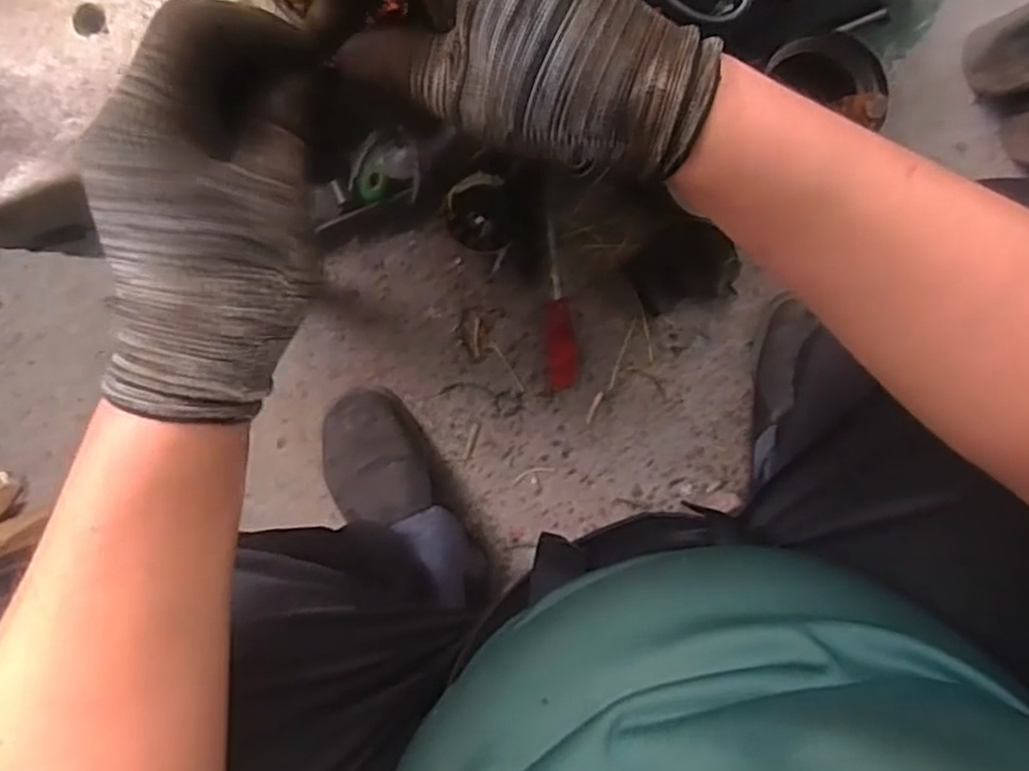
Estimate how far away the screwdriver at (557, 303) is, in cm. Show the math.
Opposite edges: (552, 175), (564, 391)
True span across the line of sight ≈ 23.2 cm
Apparent span = sqrt((564 - 552)^2 + (391 - 175)^2) = 216 px
Focal length ≈ 720 px
Depth = focal length * true span / apparent span = 720 * 23.2 / 216 = 77.3 cm
